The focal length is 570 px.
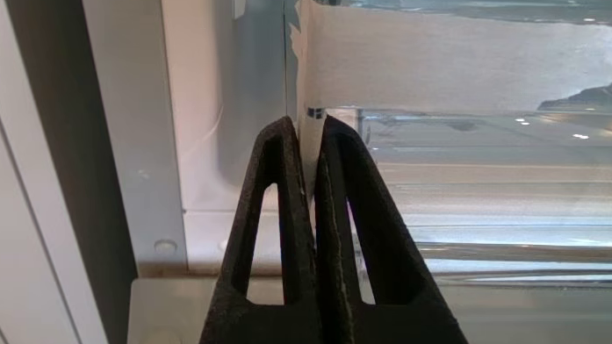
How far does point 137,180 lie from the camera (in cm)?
25.8

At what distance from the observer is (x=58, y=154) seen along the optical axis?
281mm

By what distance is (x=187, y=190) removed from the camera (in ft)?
0.870

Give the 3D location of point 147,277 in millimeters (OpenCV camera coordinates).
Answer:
(-86, 57, 303)

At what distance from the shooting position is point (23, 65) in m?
0.240

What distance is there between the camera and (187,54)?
8.58 inches

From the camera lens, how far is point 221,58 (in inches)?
8.83

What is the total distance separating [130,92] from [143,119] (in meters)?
0.015

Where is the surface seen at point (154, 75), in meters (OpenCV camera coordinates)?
(-0.061, -0.039, 0.222)

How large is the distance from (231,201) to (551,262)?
16.8 cm

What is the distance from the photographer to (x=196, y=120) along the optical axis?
0.240m

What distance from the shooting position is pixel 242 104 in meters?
0.242

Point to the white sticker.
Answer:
[445, 64]

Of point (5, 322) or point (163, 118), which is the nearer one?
point (163, 118)

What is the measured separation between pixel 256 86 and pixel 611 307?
8.37 inches

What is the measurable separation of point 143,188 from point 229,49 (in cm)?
8.3
